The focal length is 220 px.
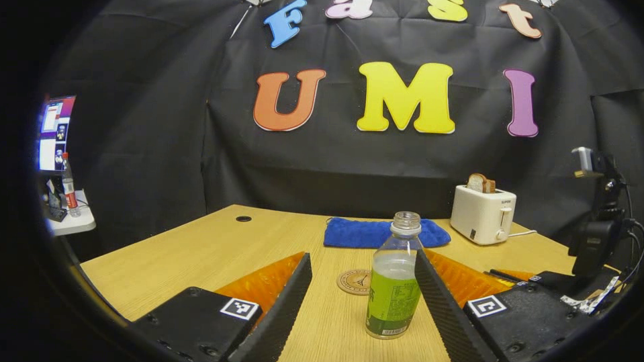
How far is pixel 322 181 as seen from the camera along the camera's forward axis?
0.712m

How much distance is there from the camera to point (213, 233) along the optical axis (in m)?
0.498

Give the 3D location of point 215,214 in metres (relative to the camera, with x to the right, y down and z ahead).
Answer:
(-0.356, 0.128, 0.641)

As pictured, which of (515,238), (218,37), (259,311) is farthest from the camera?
(218,37)

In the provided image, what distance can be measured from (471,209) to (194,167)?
0.982 metres

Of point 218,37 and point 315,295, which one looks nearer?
point 315,295

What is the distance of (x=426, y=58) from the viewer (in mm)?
577

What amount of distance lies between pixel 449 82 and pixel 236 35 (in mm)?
1058

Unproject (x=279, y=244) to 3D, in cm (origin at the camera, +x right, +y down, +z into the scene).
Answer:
(-10.4, 17.0, 48.3)

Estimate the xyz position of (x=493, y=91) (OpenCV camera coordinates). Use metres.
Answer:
(0.590, -0.357, 0.508)

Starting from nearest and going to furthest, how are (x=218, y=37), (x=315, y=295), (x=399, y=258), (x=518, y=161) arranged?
1. (x=399, y=258)
2. (x=315, y=295)
3. (x=518, y=161)
4. (x=218, y=37)

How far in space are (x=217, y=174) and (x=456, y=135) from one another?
923 mm

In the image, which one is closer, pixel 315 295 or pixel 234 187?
pixel 315 295

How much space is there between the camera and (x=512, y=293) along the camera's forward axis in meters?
0.054

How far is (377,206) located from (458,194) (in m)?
0.267

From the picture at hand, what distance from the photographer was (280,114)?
75.2cm

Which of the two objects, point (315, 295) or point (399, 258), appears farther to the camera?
point (315, 295)

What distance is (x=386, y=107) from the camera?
0.638 m

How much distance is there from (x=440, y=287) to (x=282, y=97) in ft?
2.683

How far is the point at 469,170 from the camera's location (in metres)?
0.582

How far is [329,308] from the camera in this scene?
262mm

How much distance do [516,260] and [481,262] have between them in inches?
3.89

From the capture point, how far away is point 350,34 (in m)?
0.671
